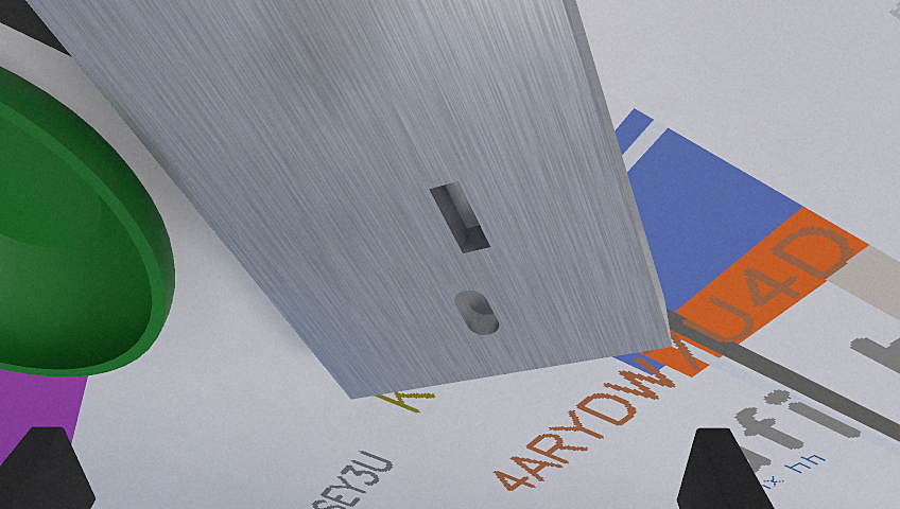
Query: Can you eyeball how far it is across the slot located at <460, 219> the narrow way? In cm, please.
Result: 0.6
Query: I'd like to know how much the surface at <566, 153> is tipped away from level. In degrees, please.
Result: 0
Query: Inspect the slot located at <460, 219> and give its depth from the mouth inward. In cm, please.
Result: 0.8
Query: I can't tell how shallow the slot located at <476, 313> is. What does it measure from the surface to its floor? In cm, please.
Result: 0.6
